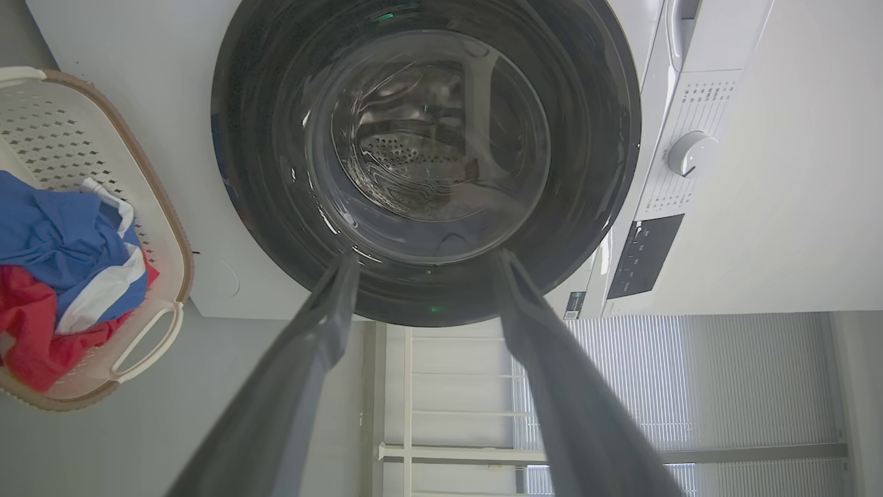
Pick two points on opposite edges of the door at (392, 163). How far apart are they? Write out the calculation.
Actual size ≈ 49.3 cm
Edge pixels: (218, 163), (635, 163)
Size in pixels = 635 − 218 = 417 px
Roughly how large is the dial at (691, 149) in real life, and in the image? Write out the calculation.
Actual size ≈ 5.8 cm
Edge pixels: (676, 173), (703, 133)
Size in pixels = √((703 − 676)² + (173 − 133)²) = 48 px
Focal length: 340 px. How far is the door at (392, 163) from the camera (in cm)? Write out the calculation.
Distance from the camera = focal length × actual size ÷ size in pixels = 340 × 49.3 ÷ 417 = 40.2 cm
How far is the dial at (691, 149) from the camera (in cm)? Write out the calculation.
Distance from the camera = focal length × actual size ÷ size in pixels = 340 × 5.8 ÷ 48 = 41.1 cm
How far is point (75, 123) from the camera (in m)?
0.35
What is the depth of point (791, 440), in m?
1.72
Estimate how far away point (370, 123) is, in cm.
45.6
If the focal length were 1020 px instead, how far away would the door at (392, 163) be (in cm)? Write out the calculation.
Distance from the camera = focal length × actual size ÷ size in pixels = 1020 × 49.3 ÷ 417 = 120.6 cm
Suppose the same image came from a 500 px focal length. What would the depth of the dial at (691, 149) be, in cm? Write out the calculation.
Distance from the camera = focal length × actual size ÷ size in pixels = 500 × 5.8 ÷ 48 = 60.4 cm
